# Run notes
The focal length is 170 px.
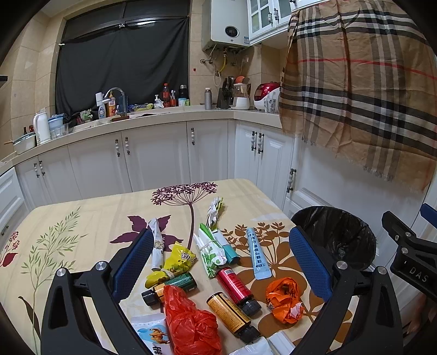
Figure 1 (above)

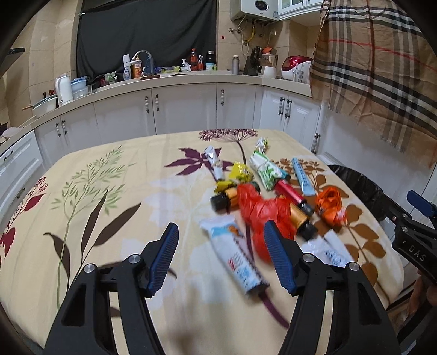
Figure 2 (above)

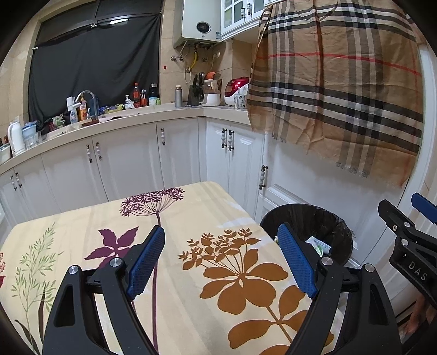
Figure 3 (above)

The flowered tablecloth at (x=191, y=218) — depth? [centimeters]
33.4 cm.
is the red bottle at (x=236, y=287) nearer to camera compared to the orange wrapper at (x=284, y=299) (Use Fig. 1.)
No.
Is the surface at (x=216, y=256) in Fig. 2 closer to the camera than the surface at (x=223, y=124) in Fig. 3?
Yes.
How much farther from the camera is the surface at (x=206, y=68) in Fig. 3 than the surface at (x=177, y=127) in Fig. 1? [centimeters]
37.4 cm.
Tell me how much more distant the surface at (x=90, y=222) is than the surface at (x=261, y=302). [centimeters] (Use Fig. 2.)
6.2 cm.
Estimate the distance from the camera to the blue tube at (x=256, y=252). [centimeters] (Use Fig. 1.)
22.6 cm.
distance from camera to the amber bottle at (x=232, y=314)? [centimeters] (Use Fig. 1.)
13.6 cm.
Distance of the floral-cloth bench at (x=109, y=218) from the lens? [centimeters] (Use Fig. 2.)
19.6 cm.
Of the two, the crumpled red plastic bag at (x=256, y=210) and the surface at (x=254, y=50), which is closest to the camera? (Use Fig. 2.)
The crumpled red plastic bag at (x=256, y=210).
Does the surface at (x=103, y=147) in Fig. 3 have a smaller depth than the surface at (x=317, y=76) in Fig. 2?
No.
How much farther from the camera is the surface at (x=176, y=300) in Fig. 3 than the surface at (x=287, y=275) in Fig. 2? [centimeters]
11.2 cm.
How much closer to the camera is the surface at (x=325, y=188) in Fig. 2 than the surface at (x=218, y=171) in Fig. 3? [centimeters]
87.6 cm.
